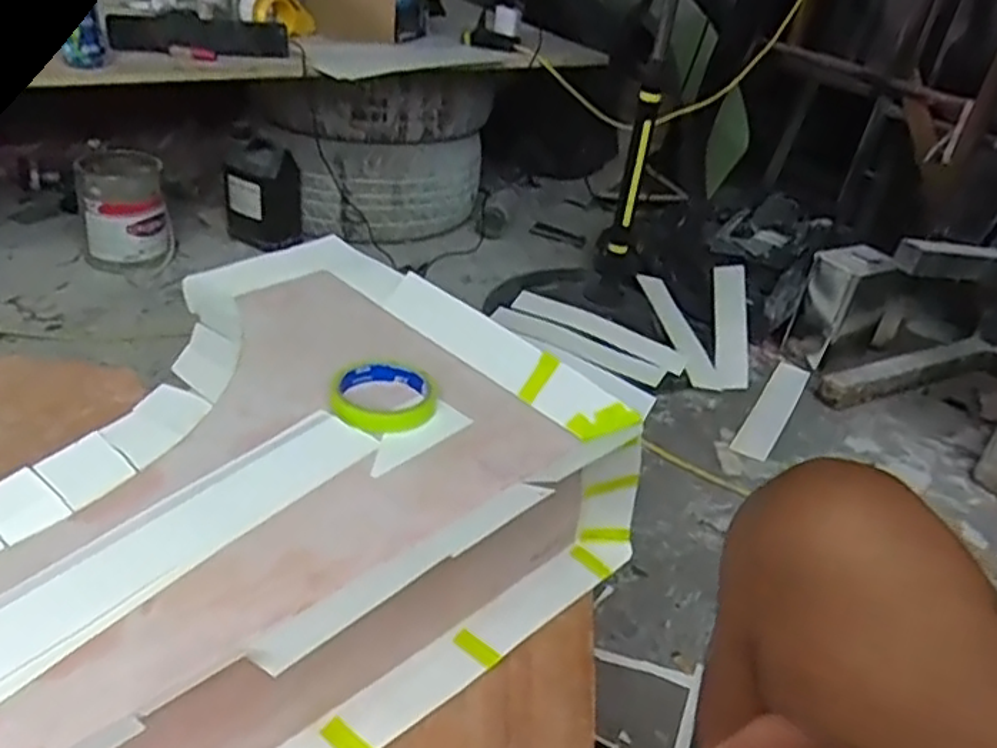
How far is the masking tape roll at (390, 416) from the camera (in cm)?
68.8
